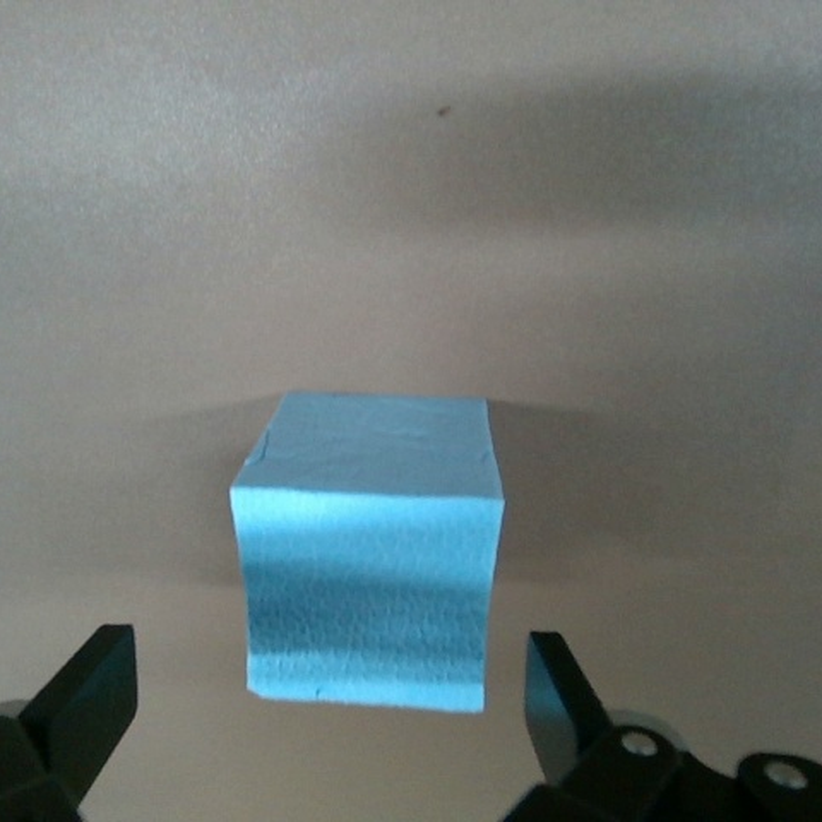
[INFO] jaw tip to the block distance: 4 centimetres
